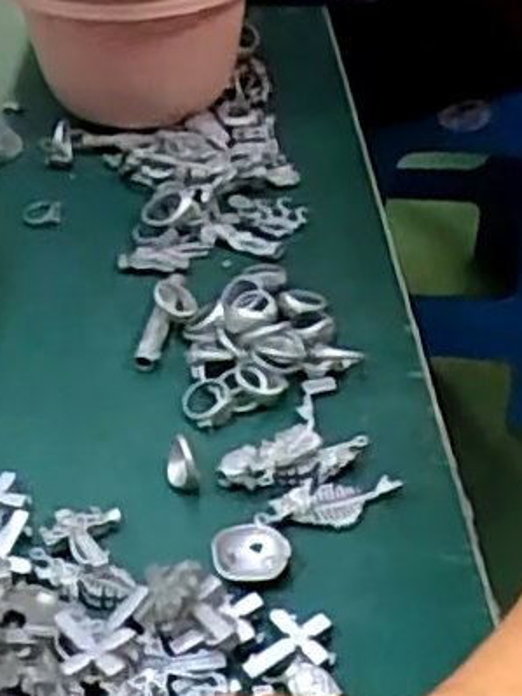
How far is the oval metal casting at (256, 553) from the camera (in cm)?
38.3
